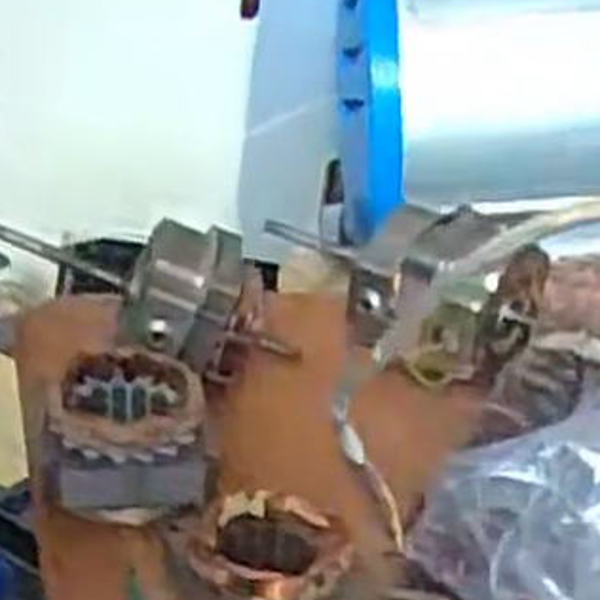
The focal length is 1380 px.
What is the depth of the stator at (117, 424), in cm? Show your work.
Edges: (127, 346), (127, 525)
True size ~ 8.5 cm
Apparent size = 525 - 346 = 179 px
Distance = focal length * true size / apparent size = 1380 * 8.5 / 179 = 65.5 cm
